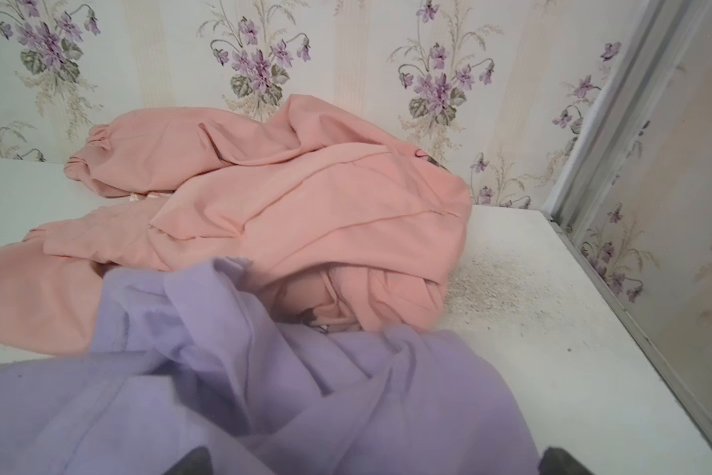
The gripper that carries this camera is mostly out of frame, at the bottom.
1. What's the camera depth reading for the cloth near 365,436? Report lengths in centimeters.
14.2
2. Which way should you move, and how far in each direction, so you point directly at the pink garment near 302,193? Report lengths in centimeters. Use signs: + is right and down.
[-5.1, -2.2]
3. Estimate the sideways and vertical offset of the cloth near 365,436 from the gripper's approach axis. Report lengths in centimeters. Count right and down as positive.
[-0.2, 3.4]
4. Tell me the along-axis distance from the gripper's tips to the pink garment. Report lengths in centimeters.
19.5
